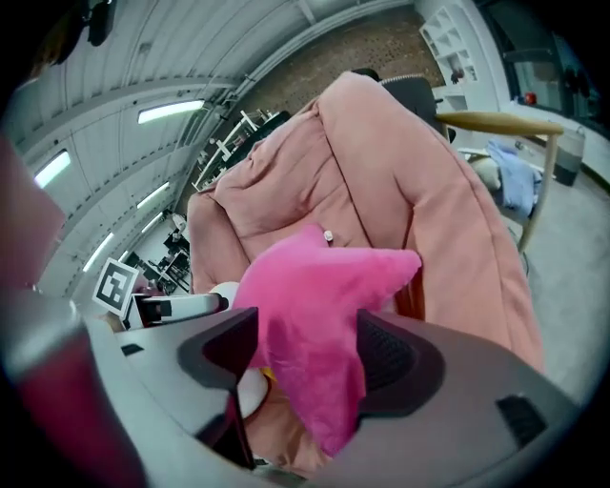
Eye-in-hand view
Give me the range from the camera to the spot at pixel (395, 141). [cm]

It's roughly 15.4 centimeters from the lens.

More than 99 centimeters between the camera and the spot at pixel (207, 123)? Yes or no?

Yes

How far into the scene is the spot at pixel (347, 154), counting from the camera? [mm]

238 millimeters.

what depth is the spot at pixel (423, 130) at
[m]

Maybe 0.120 meters.

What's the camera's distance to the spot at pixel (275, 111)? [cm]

Depth: 236.7 centimeters.

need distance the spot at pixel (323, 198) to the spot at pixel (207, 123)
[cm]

approx 400.0 centimeters

